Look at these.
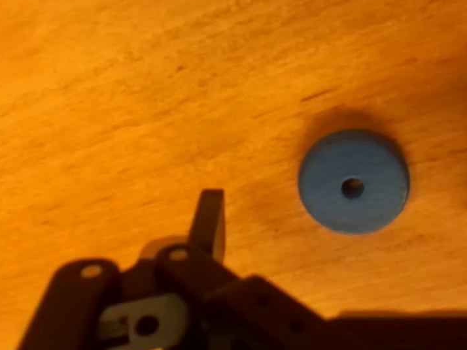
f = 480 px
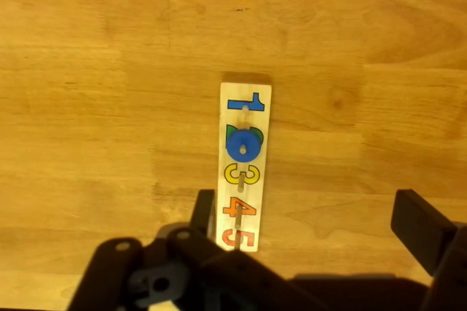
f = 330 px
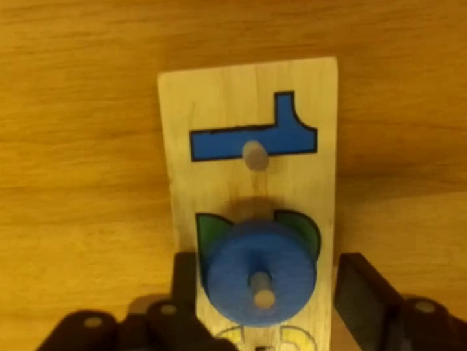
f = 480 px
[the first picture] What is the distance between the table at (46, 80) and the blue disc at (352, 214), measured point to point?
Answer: About 12.1 cm.
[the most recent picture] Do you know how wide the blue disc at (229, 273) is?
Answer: 3.6 cm wide.
